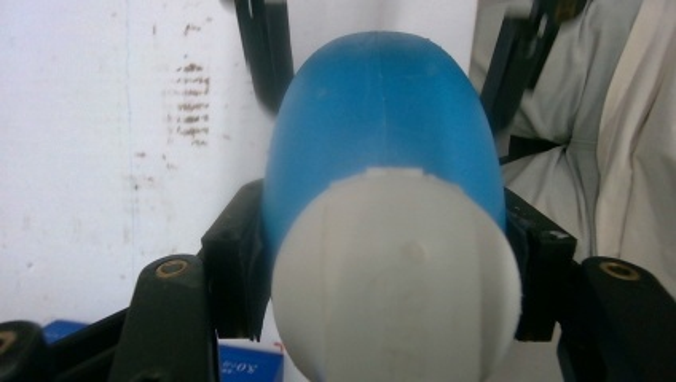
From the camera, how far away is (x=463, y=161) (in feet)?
0.238

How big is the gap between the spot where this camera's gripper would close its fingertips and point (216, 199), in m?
0.244

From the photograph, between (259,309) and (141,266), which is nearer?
(259,309)

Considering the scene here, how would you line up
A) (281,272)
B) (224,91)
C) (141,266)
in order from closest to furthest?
(281,272) → (224,91) → (141,266)

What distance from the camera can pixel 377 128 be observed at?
73 millimetres

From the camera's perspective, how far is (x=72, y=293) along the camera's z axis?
35.3cm

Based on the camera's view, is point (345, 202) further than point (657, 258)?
No

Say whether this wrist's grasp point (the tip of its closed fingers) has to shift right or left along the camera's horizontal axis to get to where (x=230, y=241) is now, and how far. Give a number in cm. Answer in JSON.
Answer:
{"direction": "left", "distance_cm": 3.3}

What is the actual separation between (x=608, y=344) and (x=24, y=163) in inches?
17.81

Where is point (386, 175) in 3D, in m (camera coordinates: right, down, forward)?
(0.009, -0.003, 0.067)

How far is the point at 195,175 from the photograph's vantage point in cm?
32.2

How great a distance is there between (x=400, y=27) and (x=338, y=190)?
26.5 centimetres

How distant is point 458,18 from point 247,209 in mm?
274

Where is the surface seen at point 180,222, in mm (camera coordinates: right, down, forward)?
(-151, 29, 330)

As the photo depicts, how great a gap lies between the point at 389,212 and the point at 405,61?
0.041 meters

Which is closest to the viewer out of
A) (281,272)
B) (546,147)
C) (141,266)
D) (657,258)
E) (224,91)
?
(281,272)

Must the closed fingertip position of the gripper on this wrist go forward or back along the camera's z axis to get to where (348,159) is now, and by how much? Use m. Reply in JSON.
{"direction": "back", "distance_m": 0.043}

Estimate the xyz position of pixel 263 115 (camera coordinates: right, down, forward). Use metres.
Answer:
(-0.067, -0.068, 0.309)

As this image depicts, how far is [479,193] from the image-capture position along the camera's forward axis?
7.4 cm

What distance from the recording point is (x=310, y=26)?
0.294m

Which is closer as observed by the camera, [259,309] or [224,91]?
[259,309]

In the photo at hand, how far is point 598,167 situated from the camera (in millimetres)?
399

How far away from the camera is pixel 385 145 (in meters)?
0.071

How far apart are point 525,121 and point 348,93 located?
44.3 cm

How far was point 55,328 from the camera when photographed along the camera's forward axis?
34.4cm

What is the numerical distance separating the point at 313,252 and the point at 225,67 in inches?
11.39

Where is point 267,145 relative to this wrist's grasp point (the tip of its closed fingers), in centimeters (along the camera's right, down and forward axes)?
(-7.5, -4.9, 20.0)
